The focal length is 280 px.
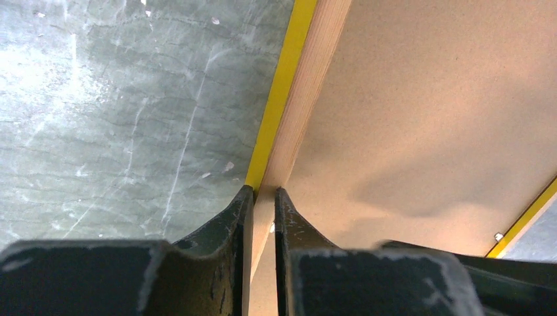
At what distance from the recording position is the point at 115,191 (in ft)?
0.456

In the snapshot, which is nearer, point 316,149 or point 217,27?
point 217,27

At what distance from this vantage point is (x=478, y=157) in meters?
0.218

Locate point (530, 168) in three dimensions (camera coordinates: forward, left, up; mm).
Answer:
(253, -229, -8)

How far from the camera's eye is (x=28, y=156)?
11.7cm

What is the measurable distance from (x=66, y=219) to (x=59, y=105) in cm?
6.0

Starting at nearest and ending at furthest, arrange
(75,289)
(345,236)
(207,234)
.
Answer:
(75,289)
(207,234)
(345,236)

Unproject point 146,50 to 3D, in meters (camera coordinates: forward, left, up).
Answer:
(0.111, 0.052, 0.043)

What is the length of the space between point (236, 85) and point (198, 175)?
0.171 feet

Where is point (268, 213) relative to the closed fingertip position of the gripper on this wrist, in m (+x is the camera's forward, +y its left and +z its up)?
(0.020, -0.001, -0.015)

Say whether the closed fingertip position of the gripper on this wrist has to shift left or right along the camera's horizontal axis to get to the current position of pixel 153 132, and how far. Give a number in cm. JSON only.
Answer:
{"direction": "left", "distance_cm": 5.1}

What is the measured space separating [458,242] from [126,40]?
325mm

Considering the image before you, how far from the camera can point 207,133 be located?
13.9cm

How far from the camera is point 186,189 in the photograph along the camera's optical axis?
153 mm

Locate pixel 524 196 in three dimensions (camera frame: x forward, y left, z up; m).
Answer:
(0.278, -0.245, -0.036)

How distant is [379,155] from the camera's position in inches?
7.21

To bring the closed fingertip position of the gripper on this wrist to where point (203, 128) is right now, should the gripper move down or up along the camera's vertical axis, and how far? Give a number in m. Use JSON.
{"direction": "up", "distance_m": 0.033}

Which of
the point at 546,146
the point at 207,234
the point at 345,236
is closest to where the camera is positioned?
the point at 207,234

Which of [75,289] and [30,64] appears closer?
[75,289]

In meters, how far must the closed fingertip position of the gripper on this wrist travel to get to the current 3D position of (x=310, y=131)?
0.041

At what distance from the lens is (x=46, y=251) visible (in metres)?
0.033

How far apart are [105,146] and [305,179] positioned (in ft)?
0.352

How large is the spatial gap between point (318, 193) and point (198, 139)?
0.281 ft

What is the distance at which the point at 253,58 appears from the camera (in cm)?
12.7

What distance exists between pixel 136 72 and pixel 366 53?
10.6cm

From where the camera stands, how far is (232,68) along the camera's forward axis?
0.127 meters

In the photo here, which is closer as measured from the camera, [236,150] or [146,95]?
[146,95]
